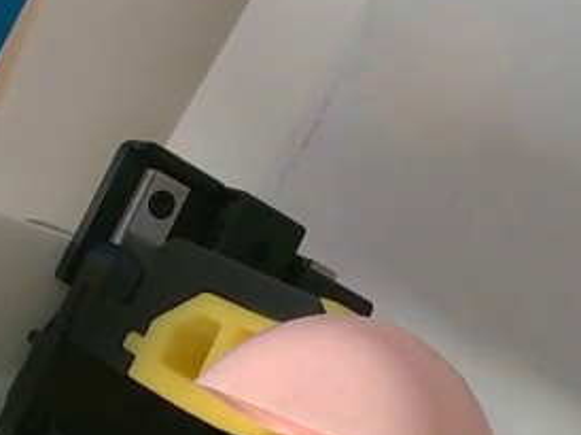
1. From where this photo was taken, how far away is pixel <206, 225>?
I'd estimate 18.7 centimetres.
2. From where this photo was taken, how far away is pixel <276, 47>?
I'd estimate 58.0 centimetres.
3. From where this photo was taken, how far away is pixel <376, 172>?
I'd estimate 42.0 centimetres.
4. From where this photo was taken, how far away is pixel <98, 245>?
I'd estimate 16.9 centimetres.
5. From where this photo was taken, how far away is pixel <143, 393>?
I'd estimate 16.7 centimetres.
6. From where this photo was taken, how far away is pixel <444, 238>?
I'd estimate 35.8 centimetres.
